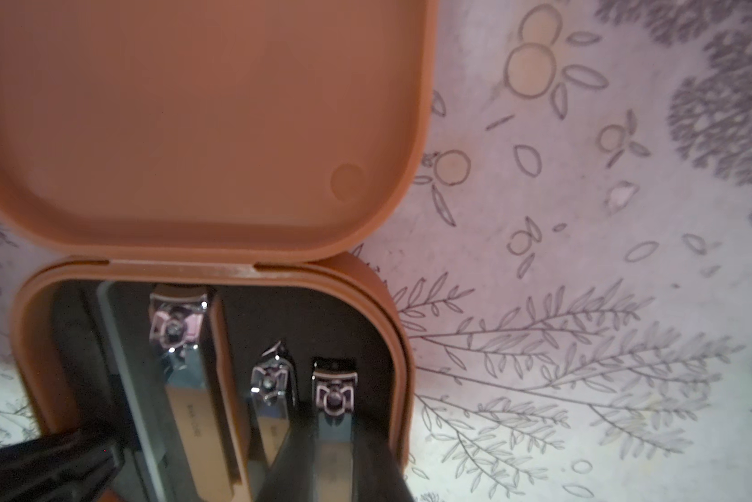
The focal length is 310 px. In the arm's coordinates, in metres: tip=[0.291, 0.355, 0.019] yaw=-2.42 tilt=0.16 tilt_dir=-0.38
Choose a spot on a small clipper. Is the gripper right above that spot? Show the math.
Small clipper: at (272, 381)
Going straight down, the gripper lands at: (333, 439)
Error right in the image ≈ -0.018 m
Error up in the image ≈ 0.020 m
Image right, in the arm's axes = (cos(yaw), sin(yaw)) = (cos(-2.42), sin(-2.42)) = (-0.751, -0.661)
Image up, in the arm's axes = (-sin(yaw), cos(yaw)) = (0.661, -0.751)
Move = error right × image right + error up × image up = -0.018 × (-0.751, -0.661) + 0.020 × (0.661, -0.751) = (0.027, -0.003) m
New position = tip + move = (0.291, 0.355) + (0.027, -0.003) = (0.318, 0.352) m
Length of the move = √(0.027² + (-0.003)²) = 0.027 m
Lined up (within 0.02 m)? 0.027 ≥ 0.02, so no
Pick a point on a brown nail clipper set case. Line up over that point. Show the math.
Brown nail clipper set case: at (197, 141)
Going straight down, the gripper lands at: (333, 439)
Error right in the image ≈ -0.033 m
Error up in the image ≈ 0.081 m
Image right, in the arm's axes = (cos(yaw), sin(yaw)) = (cos(-2.42), sin(-2.42)) = (-0.751, -0.661)
Image up, in the arm's axes = (-sin(yaw), cos(yaw)) = (0.661, -0.751)
Move = error right × image right + error up × image up = -0.033 × (-0.751, -0.661) + 0.081 × (0.661, -0.751) = (0.078, -0.039) m
New position = tip + move = (0.291, 0.355) + (0.078, -0.039) = (0.369, 0.316) m
Length of the move = √(0.078² + (-0.039)²) = 0.087 m
Lined up before moving (within 0.02 m)? 0.087 ≥ 0.02, so no
